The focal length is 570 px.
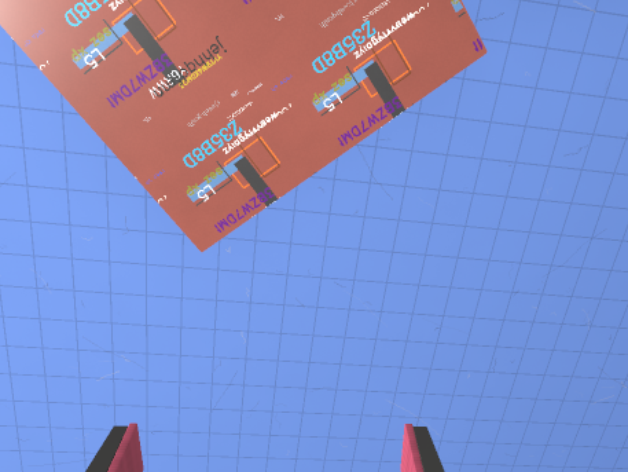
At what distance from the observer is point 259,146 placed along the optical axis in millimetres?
242

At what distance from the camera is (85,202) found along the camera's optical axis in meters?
0.261

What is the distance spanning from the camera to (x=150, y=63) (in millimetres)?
227

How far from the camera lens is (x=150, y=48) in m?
0.225

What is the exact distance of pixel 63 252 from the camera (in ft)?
0.882

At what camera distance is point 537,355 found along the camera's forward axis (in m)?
0.310

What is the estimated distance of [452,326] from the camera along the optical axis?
299 millimetres

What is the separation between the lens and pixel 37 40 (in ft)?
0.728

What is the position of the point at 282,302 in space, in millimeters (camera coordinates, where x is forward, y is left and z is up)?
(286, 16, -34)

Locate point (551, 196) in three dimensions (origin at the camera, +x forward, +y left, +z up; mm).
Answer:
(275, -116, 19)

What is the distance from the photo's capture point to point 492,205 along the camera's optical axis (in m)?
0.275
